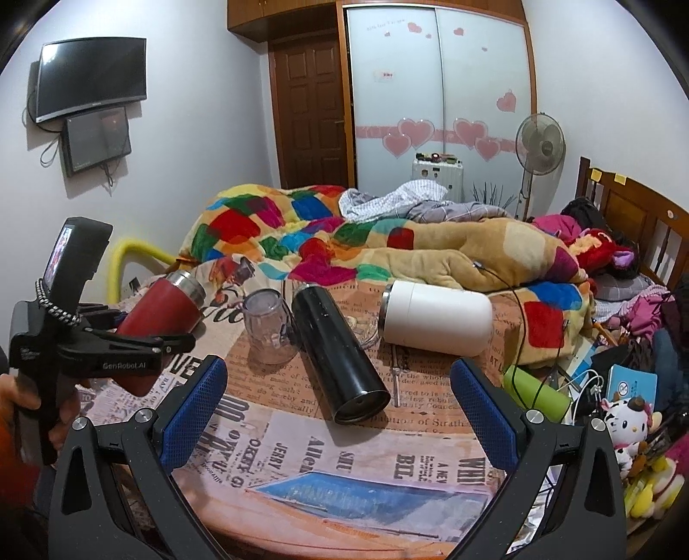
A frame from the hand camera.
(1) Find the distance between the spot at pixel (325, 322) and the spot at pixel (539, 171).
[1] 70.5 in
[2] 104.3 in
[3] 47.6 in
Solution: 1
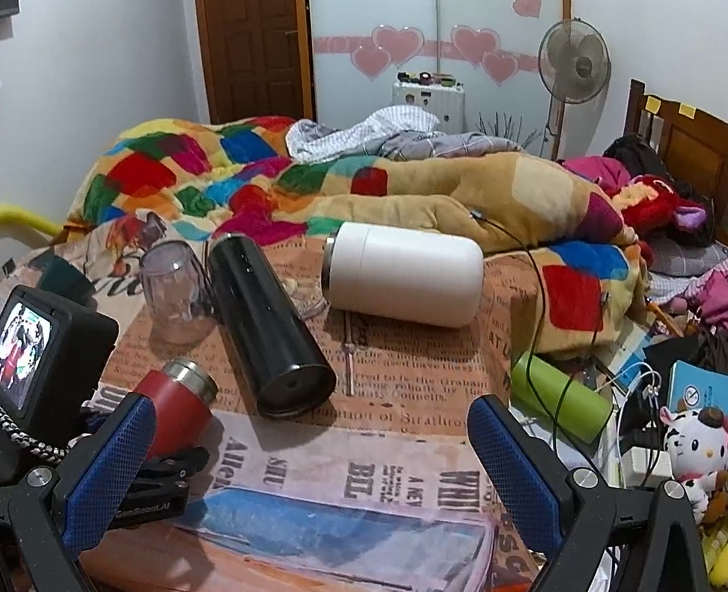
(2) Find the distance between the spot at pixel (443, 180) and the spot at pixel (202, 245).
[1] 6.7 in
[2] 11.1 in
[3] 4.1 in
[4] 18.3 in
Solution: 4
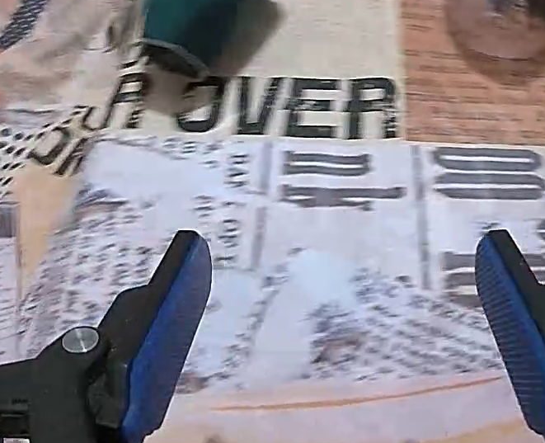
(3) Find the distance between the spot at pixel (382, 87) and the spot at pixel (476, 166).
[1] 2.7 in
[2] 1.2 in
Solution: 1
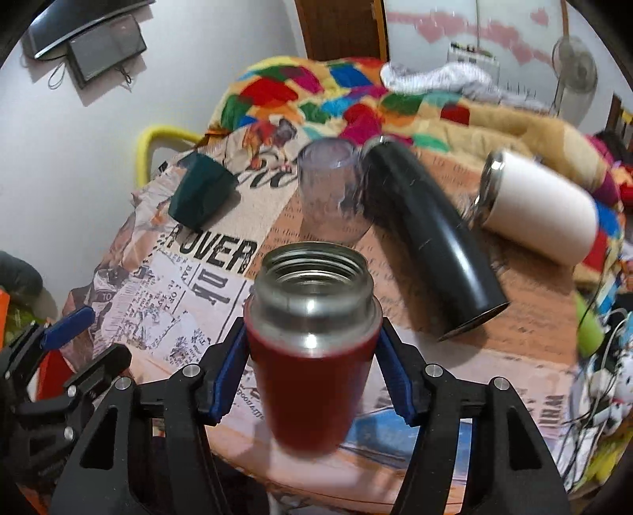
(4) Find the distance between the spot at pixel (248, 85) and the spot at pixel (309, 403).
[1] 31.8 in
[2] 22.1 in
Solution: 1
